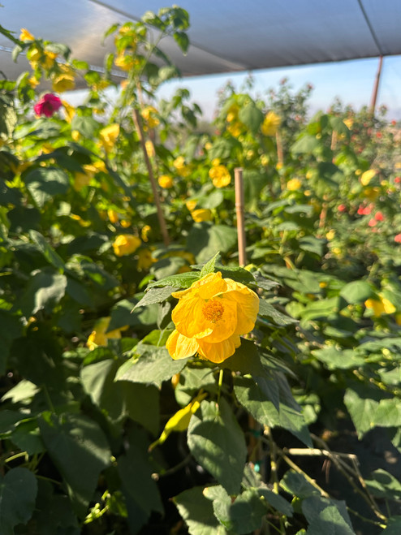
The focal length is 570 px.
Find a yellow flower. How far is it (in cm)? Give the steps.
Pixel: (212, 318)
Edge pixels: (170, 355), (247, 286)
Apparent size = sqrt((247 - 170)**2 + (355 - 286)**2) = 103 px
True size ~ 6.9 cm
Depth = focal length * true size / apparent size = 570 * 6.9 / 103 = 38.2 cm
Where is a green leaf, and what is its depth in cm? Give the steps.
Pixel: (76, 454)
Edge pixels: (64, 414), (84, 515)
Apparent size = sqrt((84 - 64)**2 + (515 - 414)**2) = 103 px
True size ~ 9.5 cm
Depth = focal length * true size / apparent size = 570 * 9.5 / 103 = 52.6 cm
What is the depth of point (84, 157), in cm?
73.5
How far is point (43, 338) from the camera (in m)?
0.659
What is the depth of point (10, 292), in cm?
68.8
